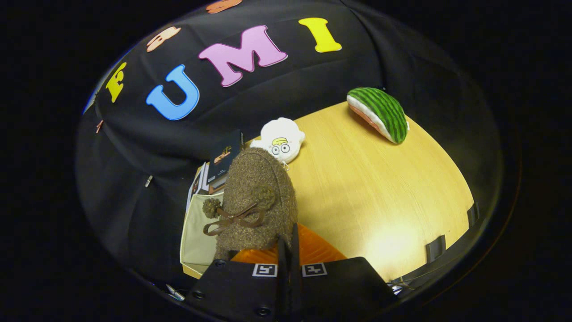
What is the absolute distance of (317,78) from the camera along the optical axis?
619 millimetres

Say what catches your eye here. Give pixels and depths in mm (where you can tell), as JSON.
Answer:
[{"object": "cream storage box", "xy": [194, 232]}, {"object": "watermelon-slice plush", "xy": [378, 114], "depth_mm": 347}, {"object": "fuzzy brown shoe", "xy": [257, 197], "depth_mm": 126}, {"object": "wooden table", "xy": [380, 192], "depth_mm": 332}]

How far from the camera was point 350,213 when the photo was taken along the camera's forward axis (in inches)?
13.32

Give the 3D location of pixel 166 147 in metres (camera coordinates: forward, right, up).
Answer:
(0.698, -0.804, 0.142)

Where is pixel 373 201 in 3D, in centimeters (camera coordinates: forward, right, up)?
(32.8, 21.8, -10.2)

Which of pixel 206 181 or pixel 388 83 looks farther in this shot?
pixel 388 83

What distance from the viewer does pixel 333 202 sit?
377 mm

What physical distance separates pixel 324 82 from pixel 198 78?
0.651m

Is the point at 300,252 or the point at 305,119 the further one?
the point at 305,119

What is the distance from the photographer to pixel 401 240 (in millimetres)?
229

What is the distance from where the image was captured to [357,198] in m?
0.353

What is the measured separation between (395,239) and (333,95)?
81.1 centimetres

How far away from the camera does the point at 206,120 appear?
68.1 centimetres

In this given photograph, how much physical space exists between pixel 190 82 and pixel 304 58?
1.927 feet

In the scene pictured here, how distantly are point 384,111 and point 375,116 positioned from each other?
1.48 inches

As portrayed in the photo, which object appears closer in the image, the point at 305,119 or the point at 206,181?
the point at 206,181

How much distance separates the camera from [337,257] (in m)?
0.076

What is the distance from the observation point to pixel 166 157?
29.47 inches
